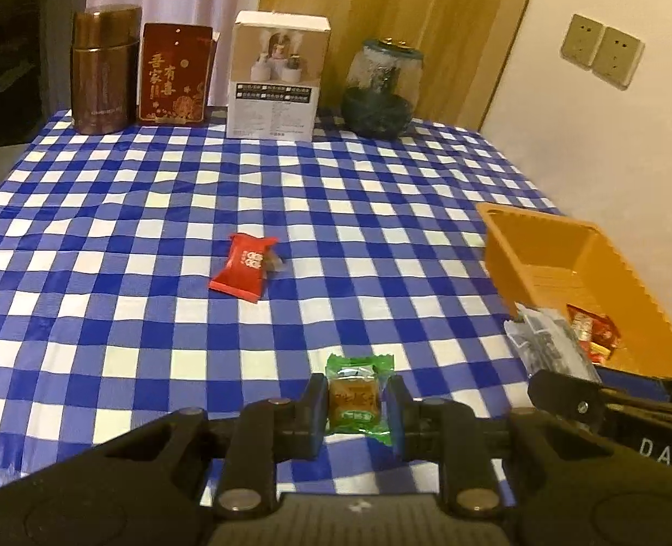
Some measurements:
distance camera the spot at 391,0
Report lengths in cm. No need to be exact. approximately 61 centimeters
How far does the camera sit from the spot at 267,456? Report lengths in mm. approximately 74 millimeters
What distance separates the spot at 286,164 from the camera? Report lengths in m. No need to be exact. approximately 0.56 meters
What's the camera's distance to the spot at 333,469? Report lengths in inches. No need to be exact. approximately 10 inches
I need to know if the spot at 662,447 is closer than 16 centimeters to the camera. yes
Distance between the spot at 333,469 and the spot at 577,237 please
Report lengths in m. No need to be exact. approximately 0.44 meters
